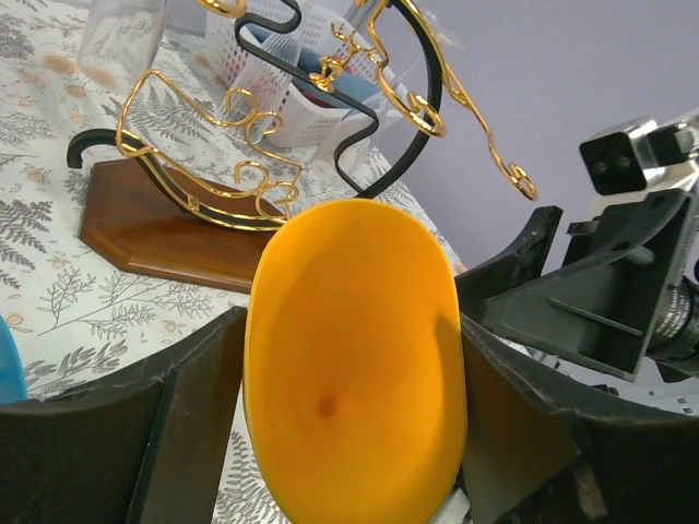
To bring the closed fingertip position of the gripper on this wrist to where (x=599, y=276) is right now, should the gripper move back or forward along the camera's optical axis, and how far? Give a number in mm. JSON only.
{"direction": "forward", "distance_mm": 61}

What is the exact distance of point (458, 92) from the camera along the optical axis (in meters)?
0.366

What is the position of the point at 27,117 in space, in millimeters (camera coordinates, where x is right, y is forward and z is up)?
(-304, 394, 141)

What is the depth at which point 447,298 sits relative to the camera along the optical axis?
13.2 cm

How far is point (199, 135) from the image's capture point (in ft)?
1.726

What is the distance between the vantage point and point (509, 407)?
0.088 meters

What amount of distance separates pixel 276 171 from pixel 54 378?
0.371m

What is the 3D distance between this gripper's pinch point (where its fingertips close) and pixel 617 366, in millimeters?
149

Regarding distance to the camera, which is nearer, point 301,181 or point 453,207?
point 301,181

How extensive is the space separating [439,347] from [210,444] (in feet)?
0.228

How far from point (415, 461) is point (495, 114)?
0.750 m

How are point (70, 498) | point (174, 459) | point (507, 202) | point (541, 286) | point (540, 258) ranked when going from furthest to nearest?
point (507, 202) → point (540, 258) → point (541, 286) → point (174, 459) → point (70, 498)

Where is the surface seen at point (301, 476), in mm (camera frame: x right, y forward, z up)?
(-13, 109, -54)

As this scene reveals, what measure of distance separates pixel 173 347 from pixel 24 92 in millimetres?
446

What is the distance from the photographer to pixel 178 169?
431 mm

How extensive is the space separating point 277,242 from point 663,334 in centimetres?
24.4

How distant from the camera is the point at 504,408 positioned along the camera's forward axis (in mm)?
90

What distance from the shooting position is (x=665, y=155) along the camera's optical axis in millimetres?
251

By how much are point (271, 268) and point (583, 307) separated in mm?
163

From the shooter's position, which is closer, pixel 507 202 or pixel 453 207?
pixel 507 202

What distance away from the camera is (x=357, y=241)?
138mm

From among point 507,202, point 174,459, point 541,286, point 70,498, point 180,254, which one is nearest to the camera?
point 70,498

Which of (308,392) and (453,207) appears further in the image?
(453,207)

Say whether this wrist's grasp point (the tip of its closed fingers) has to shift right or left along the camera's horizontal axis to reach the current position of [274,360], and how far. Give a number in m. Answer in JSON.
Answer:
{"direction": "left", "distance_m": 0.018}

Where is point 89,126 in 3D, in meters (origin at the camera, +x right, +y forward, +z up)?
(-0.270, 0.431, 0.145)

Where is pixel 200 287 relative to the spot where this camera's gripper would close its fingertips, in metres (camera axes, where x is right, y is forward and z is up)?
(-0.141, 0.255, 0.000)

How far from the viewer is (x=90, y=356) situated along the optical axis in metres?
0.312
